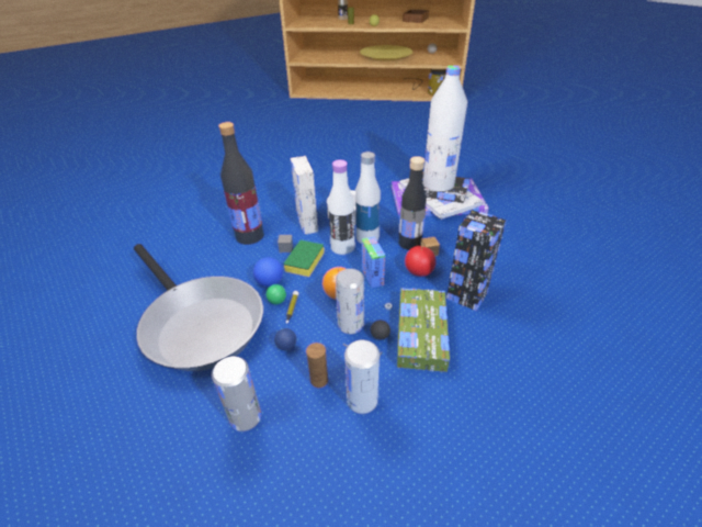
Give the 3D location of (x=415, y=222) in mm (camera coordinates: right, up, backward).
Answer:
(153, 98, -994)

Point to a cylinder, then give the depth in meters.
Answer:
(317, 365), 0.704 meters

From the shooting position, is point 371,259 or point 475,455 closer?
point 475,455

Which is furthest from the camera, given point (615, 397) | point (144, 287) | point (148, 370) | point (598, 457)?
point (144, 287)

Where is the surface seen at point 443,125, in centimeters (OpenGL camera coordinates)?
(23.3, 34.5, -104.6)

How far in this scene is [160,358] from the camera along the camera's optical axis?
784 mm

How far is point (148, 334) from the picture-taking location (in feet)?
2.687

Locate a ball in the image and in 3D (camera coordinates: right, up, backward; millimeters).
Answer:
(268, 272), at (-181, -20, -910)

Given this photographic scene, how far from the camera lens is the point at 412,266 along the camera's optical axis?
0.938 meters

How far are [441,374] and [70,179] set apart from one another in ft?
4.375

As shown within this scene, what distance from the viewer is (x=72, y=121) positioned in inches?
69.58

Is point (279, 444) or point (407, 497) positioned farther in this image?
point (279, 444)

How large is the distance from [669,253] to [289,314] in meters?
0.933

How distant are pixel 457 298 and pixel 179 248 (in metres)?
0.703

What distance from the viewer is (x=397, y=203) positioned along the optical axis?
1186 mm

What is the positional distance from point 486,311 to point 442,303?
107mm

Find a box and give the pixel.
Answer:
[474,258]

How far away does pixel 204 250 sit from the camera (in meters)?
1.063

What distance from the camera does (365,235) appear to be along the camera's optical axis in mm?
1054

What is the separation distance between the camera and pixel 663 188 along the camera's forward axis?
4.127ft
